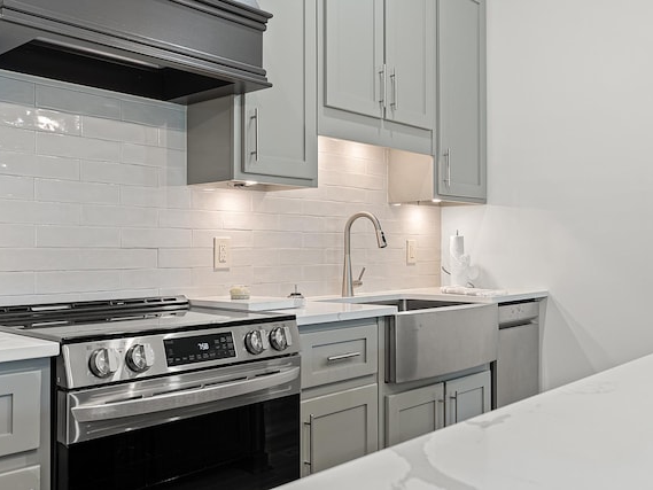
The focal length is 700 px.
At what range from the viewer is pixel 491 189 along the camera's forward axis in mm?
3769

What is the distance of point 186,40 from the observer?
87.0 inches

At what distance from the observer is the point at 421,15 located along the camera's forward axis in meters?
3.36

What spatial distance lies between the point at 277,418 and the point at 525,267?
77.0 inches

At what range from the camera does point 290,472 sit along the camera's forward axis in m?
2.19

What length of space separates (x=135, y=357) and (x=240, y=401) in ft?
1.25

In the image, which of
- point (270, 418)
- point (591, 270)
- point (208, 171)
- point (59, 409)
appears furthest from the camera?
point (591, 270)

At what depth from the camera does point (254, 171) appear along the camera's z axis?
2563mm

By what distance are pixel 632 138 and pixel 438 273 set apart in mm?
1270

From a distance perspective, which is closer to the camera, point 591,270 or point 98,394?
point 98,394

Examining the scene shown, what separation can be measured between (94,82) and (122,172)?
327 millimetres

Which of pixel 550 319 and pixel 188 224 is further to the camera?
pixel 550 319

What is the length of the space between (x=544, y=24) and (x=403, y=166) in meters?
1.05

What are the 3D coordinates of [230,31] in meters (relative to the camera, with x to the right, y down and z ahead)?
(-0.32, -0.72, 2.34)

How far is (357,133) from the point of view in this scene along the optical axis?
9.86ft

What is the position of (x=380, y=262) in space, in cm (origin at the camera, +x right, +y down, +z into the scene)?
(28, 9, 360)

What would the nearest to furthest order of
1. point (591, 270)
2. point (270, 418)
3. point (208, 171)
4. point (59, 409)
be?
point (59, 409) < point (270, 418) < point (208, 171) < point (591, 270)

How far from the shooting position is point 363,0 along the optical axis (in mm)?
3037

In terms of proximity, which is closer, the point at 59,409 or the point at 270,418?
the point at 59,409

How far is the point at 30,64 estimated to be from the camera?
2.22 meters

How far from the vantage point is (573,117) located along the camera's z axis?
3475 mm

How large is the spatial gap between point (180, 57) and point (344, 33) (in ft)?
3.21

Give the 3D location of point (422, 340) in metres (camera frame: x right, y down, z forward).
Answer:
(0.37, 0.37, 2.68)
